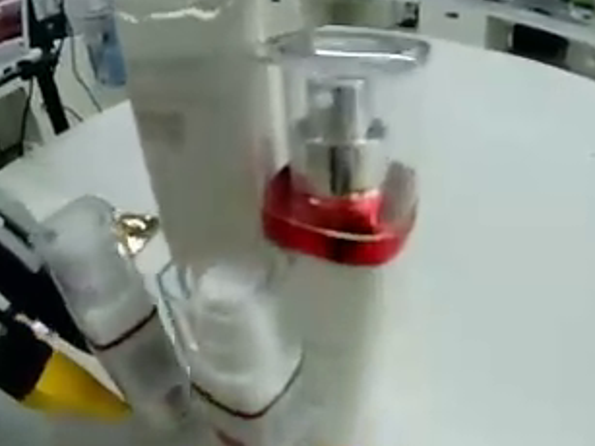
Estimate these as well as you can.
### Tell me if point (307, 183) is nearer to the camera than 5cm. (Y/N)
N

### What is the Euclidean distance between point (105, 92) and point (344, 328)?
About 363.6cm

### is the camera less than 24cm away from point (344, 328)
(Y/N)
Y

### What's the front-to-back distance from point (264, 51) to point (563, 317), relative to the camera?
About 12.7cm

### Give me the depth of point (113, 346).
About 12.2cm

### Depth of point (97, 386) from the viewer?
About 14.3cm

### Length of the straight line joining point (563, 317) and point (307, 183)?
About 22.1cm

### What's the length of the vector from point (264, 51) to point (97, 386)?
About 14.1cm

